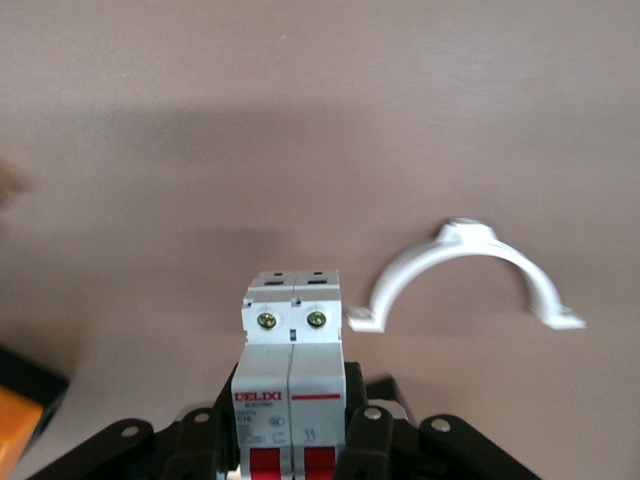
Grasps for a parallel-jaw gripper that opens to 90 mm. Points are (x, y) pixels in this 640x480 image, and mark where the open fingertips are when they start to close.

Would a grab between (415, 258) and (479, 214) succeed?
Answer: No

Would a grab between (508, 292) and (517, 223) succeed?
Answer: No

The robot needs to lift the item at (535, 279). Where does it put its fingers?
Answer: [[462, 264], [467, 204]]

